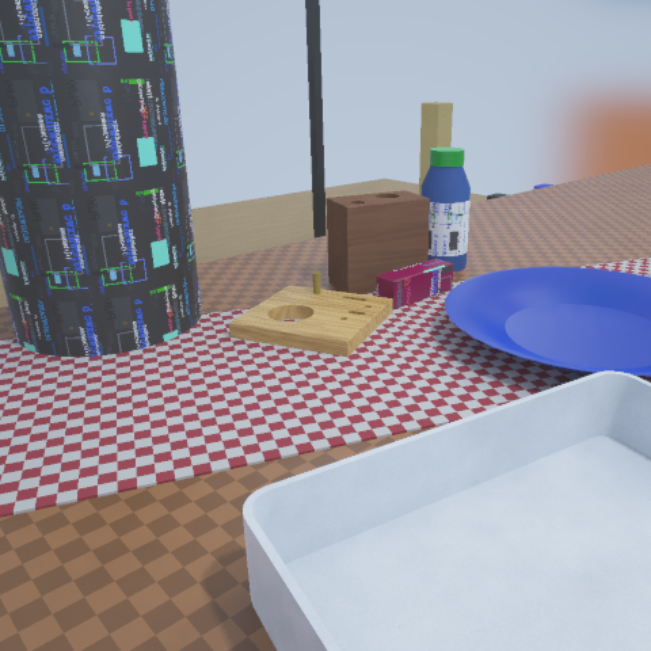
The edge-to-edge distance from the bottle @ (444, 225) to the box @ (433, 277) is 39 mm.
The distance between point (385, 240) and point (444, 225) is 74 mm.
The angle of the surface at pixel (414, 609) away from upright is 90°.
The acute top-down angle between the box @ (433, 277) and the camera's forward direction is 52°.
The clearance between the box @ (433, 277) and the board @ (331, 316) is 3 mm.
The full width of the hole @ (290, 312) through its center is 32 mm.
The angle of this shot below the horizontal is 22°.
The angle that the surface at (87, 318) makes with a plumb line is 0°.
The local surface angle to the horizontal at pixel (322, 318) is 0°.
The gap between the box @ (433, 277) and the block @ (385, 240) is 7 mm.
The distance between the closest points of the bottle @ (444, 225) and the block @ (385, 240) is 20 mm.
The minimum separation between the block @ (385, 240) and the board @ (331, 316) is 19 mm.
